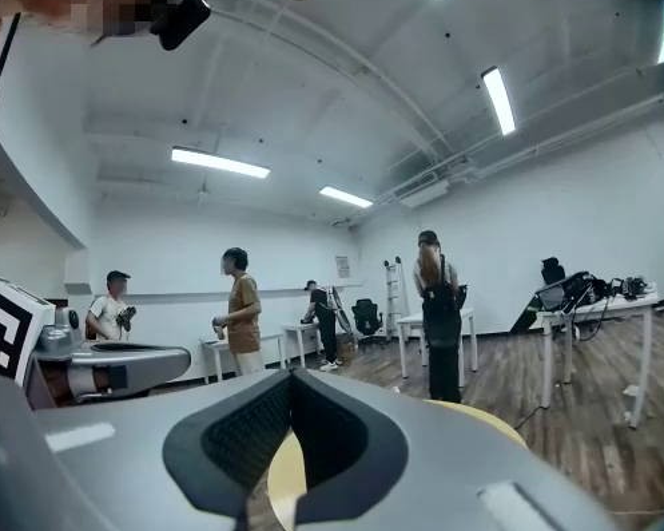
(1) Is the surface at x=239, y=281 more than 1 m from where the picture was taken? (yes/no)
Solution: yes
